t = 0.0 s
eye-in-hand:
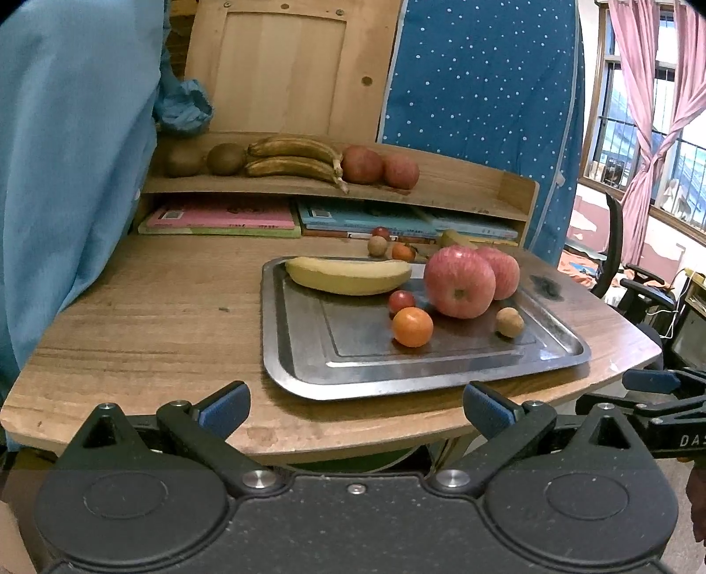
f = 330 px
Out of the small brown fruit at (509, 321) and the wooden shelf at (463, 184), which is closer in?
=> The small brown fruit
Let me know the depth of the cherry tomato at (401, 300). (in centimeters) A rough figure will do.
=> Around 29 cm
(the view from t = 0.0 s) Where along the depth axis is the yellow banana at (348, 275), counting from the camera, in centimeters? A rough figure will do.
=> Around 30 cm
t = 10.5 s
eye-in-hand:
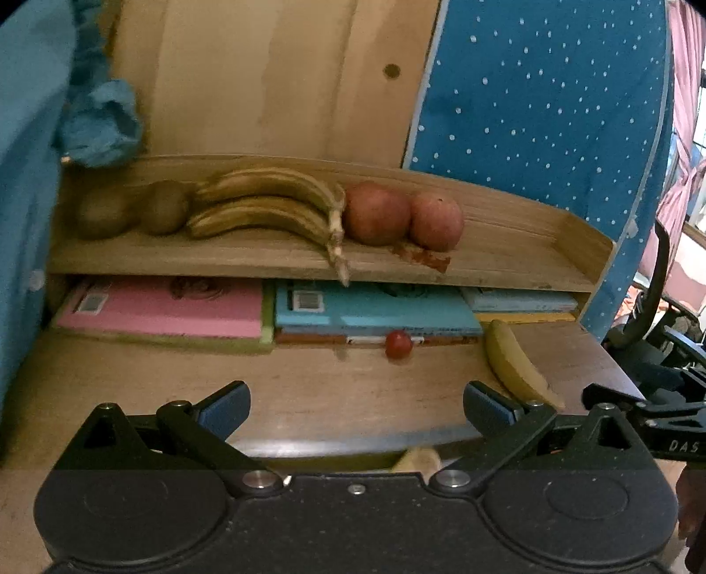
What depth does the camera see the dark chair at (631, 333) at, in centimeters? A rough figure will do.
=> Around 82 cm
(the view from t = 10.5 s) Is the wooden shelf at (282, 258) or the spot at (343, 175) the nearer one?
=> The wooden shelf at (282, 258)
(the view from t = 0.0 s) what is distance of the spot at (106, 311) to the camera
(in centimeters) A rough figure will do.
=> Around 22 cm
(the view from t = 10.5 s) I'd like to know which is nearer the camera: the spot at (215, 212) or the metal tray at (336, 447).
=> The metal tray at (336, 447)
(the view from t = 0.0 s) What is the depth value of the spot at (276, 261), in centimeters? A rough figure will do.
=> Around 33 cm
